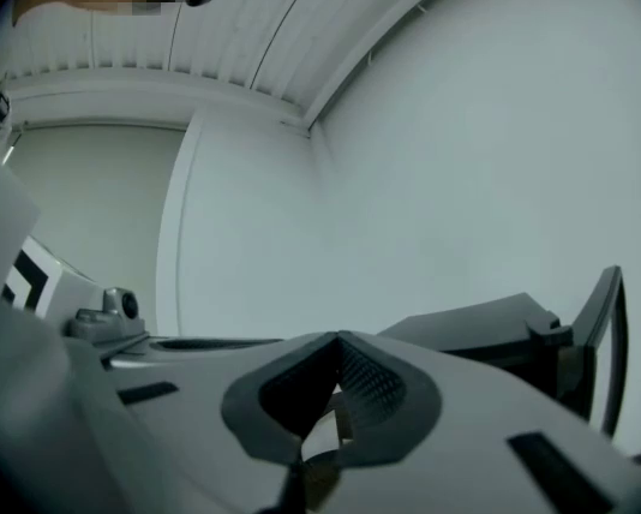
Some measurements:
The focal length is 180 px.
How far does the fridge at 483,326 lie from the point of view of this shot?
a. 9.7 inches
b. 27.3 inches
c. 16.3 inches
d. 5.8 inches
a
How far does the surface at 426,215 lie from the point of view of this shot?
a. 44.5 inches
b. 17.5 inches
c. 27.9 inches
c
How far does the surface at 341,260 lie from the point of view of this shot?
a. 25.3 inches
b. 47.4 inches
b
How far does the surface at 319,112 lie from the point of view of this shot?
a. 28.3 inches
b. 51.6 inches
b
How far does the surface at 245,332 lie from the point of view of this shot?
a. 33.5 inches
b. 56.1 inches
a
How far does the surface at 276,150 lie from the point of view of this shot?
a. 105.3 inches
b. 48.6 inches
b
